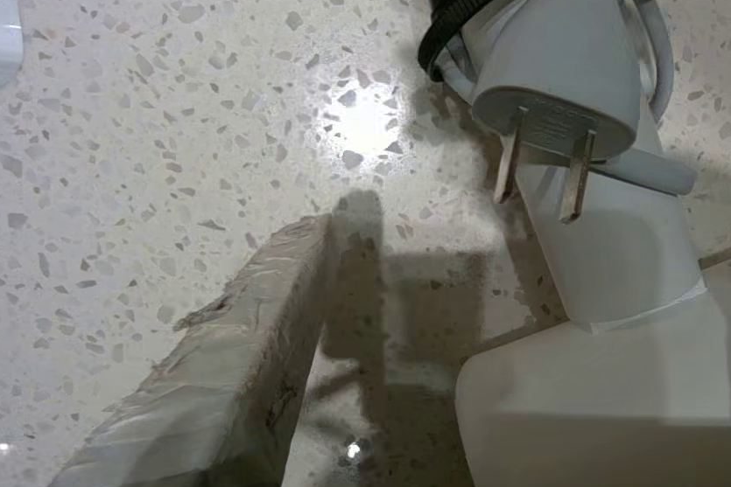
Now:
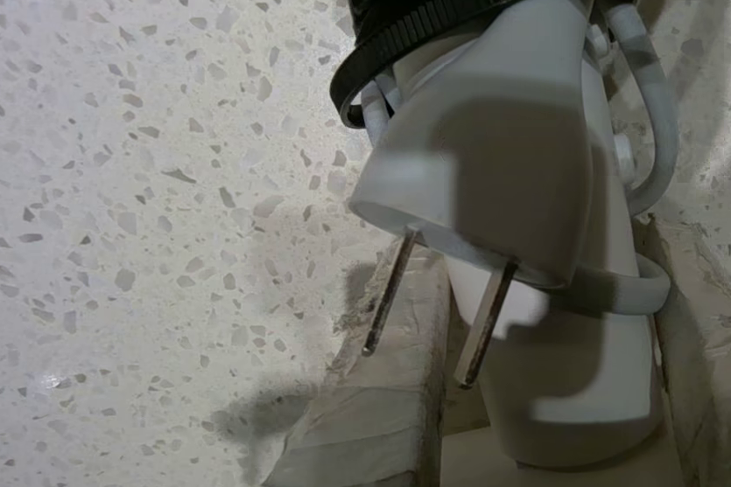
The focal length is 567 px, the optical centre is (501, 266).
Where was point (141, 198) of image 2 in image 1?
[179, 246]
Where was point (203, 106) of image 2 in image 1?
[231, 168]
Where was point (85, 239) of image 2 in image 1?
[132, 282]
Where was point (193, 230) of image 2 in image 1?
[224, 269]
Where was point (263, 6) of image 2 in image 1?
[279, 90]
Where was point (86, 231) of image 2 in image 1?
[133, 275]
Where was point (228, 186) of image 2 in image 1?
[252, 231]
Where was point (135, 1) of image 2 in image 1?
[176, 91]
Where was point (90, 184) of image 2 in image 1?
[137, 237]
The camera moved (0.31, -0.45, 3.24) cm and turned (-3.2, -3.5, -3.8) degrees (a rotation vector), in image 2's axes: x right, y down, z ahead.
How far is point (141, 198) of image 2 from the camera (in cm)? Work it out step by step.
Same point in image 1: (179, 246)
Lens distortion: small
Without the rotation = (179, 246) rotated by (3.2, 3.5, 3.8) degrees = (225, 196)
Disparity in x = 225 - 141 = 84 px
Pixels from centre = 225 - 501 = -276 px
Depth = (focal length * move right - pixels from centre * move ahead) / disparity = (567 * 0.31 - (-276) * 3.24) / 84 = (175.77 - (-894.24)) / 84 = 1070.01 / 84 = 12.7 cm
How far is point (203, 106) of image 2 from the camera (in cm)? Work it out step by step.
Same point in image 1: (231, 168)
Lens distortion: small
Without the rotation = (231, 168) rotated by (3.2, 3.5, 3.8) degrees = (277, 122)
Disparity in x = 277 - 203 = 74 px
Pixels from centre = 277 - 501 = -224 px
Depth = (focal length * move right - pixels from centre * move ahead) / disparity = (567 * 0.31 - (-224) * 3.24) / 74 = (175.77 - (-725.76)) / 74 = 901.53 / 74 = 12.2 cm
